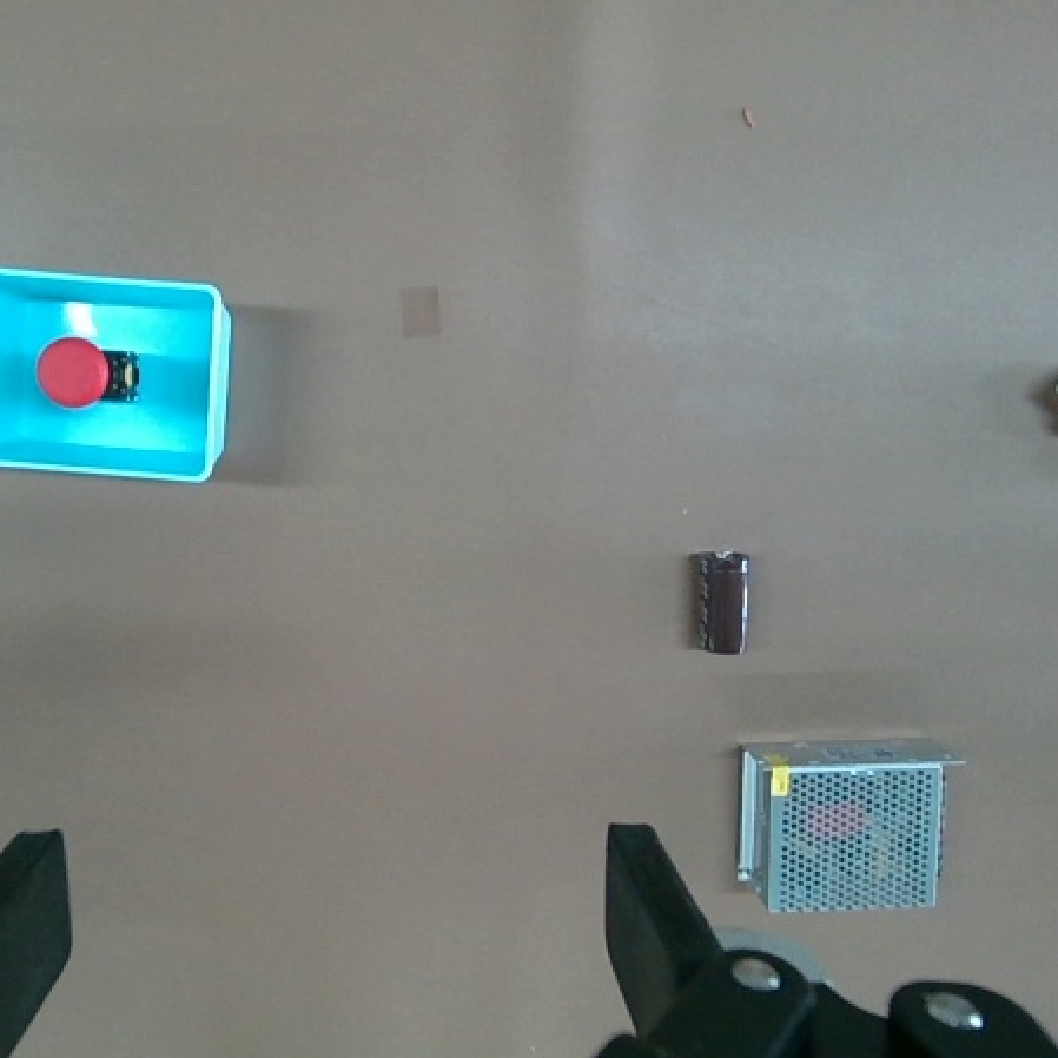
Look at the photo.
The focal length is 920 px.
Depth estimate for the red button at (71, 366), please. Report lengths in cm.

It's 50 cm away.

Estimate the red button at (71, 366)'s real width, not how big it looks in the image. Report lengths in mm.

Roughly 39 mm.

